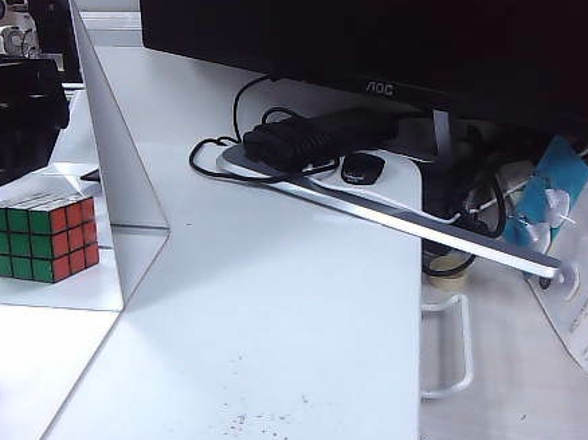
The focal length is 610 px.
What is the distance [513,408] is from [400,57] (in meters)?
0.276

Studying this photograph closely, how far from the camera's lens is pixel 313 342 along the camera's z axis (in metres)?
0.384

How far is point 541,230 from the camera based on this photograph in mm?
504

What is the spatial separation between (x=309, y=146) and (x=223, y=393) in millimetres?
279

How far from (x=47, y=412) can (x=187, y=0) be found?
0.405 metres

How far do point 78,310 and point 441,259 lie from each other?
285 millimetres

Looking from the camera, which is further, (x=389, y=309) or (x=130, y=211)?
(x=130, y=211)

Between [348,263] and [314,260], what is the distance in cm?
2.5

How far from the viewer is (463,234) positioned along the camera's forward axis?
0.468 m

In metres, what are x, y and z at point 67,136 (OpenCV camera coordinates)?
(-0.247, -0.091, 0.673)

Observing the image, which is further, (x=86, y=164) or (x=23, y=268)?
(x=86, y=164)

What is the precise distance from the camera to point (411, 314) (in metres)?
0.402

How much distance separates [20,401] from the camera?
0.351 m

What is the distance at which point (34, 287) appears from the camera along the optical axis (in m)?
0.444

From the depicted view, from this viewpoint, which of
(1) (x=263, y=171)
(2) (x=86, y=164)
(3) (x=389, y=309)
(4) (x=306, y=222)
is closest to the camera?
(3) (x=389, y=309)

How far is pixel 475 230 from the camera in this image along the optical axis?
527mm

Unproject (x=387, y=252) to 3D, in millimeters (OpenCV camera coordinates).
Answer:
(71, 25, 463)

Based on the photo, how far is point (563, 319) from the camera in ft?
1.488

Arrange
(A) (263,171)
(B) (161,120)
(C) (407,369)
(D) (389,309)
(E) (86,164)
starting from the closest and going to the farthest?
(C) (407,369) → (D) (389,309) → (A) (263,171) → (E) (86,164) → (B) (161,120)

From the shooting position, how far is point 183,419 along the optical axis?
0.336m

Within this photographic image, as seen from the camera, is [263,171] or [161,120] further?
[161,120]

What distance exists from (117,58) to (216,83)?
121mm

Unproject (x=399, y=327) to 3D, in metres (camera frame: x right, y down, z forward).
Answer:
(0.068, 0.070, 0.391)
